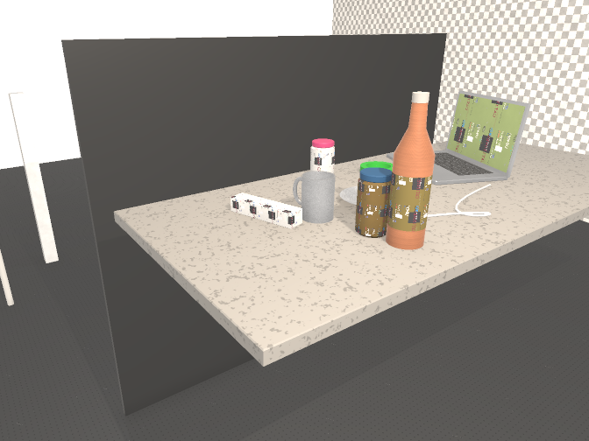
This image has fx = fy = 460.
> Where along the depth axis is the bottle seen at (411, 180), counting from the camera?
88.1 centimeters.
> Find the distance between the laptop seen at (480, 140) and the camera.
149.2 centimeters.
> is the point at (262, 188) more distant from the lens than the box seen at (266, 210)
Yep.
